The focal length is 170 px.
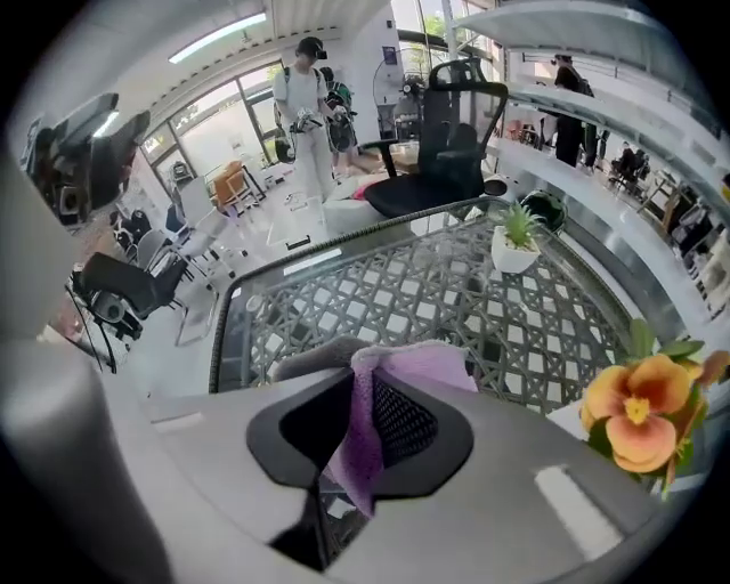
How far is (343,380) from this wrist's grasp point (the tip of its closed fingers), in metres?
0.020

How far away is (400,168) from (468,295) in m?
2.472

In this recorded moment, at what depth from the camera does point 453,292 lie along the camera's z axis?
213 mm

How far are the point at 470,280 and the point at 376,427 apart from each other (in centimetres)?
21.5

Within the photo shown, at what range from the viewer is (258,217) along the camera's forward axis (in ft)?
7.455

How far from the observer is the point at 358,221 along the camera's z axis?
1292mm

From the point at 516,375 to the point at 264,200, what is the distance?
12.152 ft

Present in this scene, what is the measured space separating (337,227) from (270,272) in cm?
114.1

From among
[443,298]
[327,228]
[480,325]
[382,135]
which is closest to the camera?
[480,325]

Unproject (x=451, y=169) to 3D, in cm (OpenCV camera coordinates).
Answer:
(48.6, -66.1, 80.9)

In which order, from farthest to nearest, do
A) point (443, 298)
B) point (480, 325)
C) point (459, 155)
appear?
point (459, 155) > point (443, 298) > point (480, 325)

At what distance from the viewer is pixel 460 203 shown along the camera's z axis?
324mm

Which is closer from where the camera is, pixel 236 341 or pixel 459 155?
pixel 236 341

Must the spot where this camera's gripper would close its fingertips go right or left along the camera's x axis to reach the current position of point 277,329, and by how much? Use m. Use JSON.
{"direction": "left", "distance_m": 0.115}

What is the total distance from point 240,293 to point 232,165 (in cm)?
279.8

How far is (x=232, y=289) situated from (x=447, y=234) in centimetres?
40.8

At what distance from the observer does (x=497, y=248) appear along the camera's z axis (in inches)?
7.74

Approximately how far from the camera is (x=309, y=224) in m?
1.365

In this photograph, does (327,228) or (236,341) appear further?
(327,228)

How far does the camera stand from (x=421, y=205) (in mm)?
738

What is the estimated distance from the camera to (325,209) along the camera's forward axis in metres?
1.345

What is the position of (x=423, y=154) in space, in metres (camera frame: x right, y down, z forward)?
(0.365, -0.823, 0.896)

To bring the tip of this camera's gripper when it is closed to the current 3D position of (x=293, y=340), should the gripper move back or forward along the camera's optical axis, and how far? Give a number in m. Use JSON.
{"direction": "forward", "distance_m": 0.101}

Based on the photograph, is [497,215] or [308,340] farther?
[497,215]

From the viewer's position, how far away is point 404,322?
0.201 meters

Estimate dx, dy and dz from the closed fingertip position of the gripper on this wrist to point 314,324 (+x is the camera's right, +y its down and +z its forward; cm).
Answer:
(-6.1, -0.2, 11.2)

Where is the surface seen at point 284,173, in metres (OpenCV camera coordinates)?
(-1.780, -2.456, 3.191)
